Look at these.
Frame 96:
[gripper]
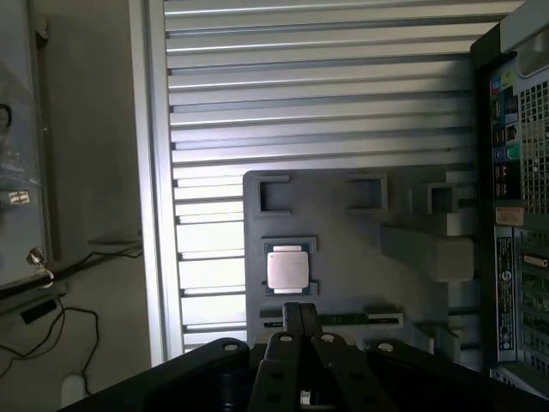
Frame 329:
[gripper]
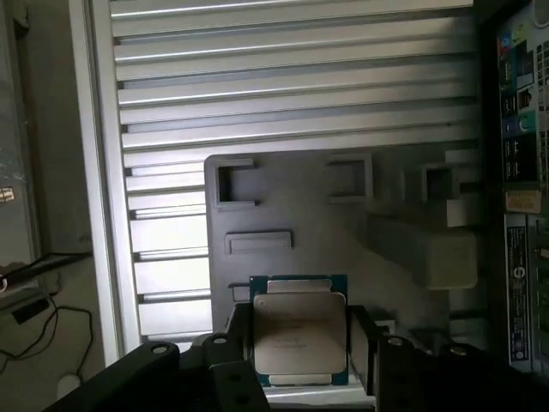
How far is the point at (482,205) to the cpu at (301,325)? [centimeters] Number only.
24.5
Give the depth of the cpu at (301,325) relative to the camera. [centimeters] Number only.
13.8
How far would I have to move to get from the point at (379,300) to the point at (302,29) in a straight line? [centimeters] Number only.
25.1
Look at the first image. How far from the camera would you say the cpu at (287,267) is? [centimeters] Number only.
33.5
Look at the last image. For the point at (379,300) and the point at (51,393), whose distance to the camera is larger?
point at (51,393)
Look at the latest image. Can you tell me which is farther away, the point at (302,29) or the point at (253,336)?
point at (302,29)
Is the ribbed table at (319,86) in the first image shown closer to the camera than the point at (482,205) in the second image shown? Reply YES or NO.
NO
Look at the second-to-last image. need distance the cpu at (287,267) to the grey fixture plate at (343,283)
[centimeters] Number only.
6.4
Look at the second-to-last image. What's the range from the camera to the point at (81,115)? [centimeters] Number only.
114.9
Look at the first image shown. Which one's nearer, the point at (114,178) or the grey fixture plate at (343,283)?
grey fixture plate at (343,283)
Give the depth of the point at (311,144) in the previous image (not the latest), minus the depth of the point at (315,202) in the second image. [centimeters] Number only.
5.9
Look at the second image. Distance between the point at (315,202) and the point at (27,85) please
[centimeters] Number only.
124.2
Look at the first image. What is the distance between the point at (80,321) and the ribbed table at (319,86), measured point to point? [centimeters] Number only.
120.5
